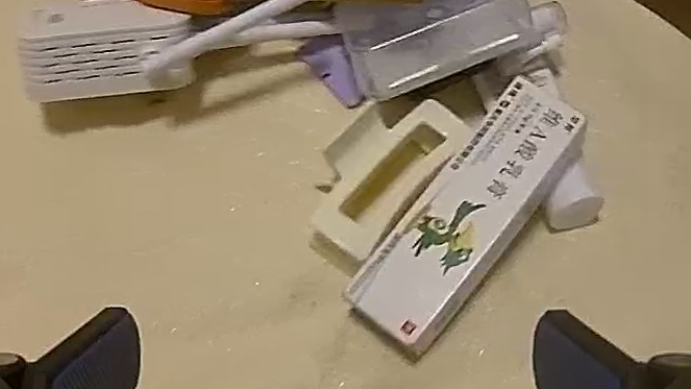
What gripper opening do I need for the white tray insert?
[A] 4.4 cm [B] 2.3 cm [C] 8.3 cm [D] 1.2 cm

A

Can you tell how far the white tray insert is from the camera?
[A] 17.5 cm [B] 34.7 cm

B

